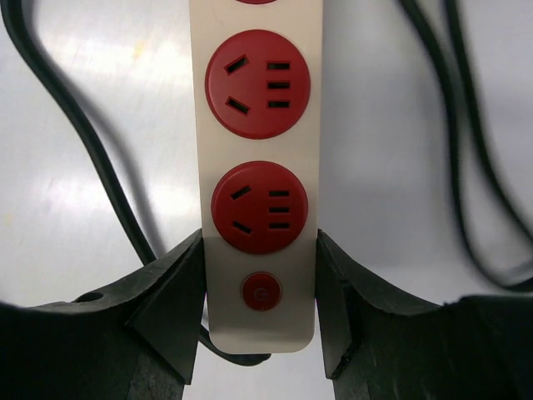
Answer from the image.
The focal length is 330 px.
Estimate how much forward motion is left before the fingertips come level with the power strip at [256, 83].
0.015 m.
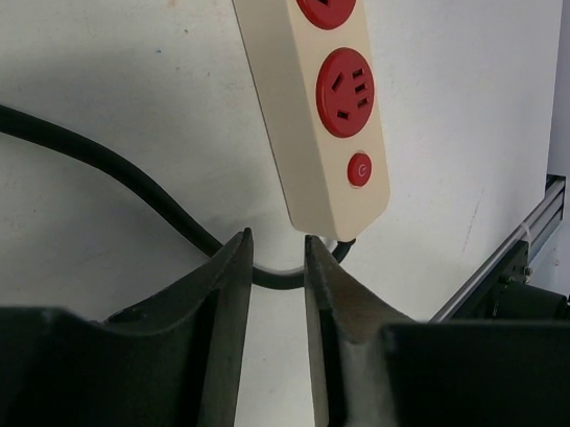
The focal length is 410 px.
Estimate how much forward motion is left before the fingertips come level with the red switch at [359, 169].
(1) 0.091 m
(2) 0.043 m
(2) 0.043 m
